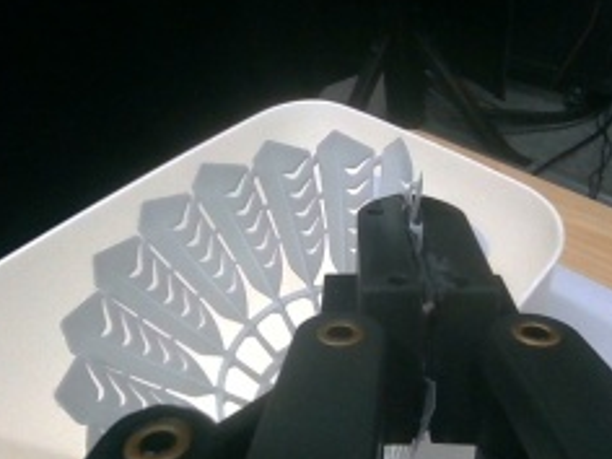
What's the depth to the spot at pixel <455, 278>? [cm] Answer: 8.1 cm
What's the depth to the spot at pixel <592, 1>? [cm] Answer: 121.4 cm
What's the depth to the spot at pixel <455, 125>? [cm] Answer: 155.3 cm
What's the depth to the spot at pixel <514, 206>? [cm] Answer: 24.5 cm
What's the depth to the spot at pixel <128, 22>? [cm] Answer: 106.2 cm
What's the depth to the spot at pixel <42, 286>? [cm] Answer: 27.6 cm
